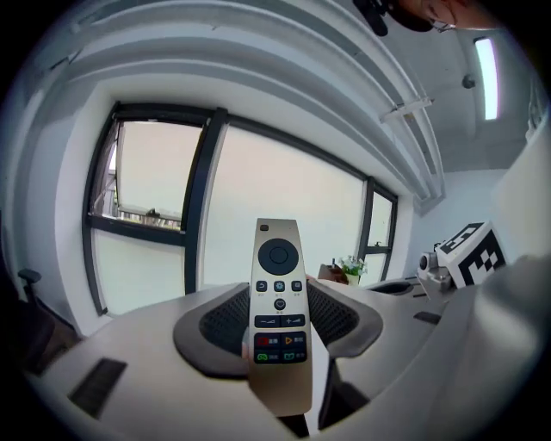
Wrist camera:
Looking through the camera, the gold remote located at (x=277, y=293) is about 10 cm away.
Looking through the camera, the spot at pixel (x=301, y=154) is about 103 cm away.
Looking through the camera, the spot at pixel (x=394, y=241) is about 163 cm away.
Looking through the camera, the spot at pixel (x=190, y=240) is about 69 cm away.
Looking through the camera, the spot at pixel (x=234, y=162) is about 84 cm away.
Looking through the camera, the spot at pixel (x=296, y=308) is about 9 cm away.
